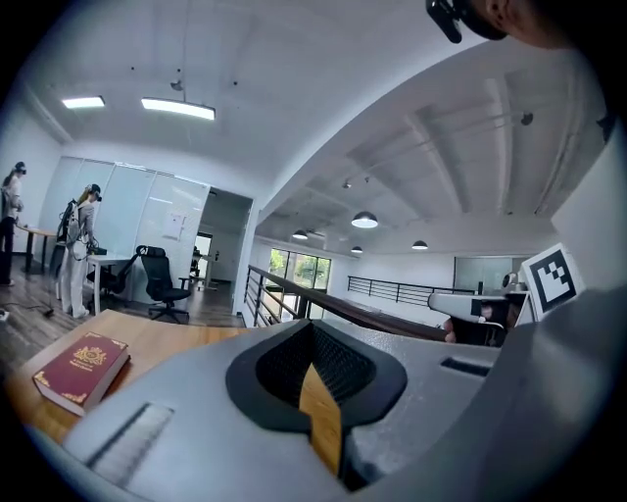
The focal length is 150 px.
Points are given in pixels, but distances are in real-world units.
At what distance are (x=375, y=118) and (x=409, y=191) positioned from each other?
3.743 m

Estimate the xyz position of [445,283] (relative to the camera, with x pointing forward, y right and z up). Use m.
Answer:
(4.273, 4.949, -1.330)

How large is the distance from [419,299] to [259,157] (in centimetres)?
693.1

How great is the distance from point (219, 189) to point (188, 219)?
79.2 centimetres

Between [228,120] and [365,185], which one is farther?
[365,185]

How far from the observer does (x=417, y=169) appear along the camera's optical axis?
2715 millimetres

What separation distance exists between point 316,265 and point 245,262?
4.980 metres

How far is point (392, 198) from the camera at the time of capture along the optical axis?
158.11 inches

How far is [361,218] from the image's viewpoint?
267.2 cm

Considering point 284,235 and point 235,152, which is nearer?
point 235,152

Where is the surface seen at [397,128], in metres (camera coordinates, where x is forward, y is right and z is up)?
(1.955, 1.510, 2.085)

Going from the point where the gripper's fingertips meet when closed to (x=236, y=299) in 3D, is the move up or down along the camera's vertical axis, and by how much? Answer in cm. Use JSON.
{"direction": "down", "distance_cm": 93.2}

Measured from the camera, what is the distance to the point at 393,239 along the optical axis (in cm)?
606.5

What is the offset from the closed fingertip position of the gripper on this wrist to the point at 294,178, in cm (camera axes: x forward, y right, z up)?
(153.2, -20.3, 86.5)

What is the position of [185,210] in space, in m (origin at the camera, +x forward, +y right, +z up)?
(2.113, -2.210, 0.663)

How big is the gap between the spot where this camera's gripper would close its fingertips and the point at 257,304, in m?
2.289

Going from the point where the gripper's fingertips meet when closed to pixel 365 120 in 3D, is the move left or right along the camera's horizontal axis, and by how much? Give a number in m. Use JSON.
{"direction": "right", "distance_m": 0.359}

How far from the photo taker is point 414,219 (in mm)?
4945

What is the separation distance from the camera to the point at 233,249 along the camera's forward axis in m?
5.142

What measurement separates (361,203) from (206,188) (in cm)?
427.3

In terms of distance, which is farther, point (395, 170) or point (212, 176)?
point (395, 170)

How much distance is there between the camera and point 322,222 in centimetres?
633.1

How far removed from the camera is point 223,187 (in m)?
2.464

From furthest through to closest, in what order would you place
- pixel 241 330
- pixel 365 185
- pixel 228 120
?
1. pixel 365 185
2. pixel 228 120
3. pixel 241 330

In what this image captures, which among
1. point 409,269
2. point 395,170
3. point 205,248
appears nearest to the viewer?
point 395,170

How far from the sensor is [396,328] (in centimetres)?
44.2

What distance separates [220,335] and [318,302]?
0.548 meters
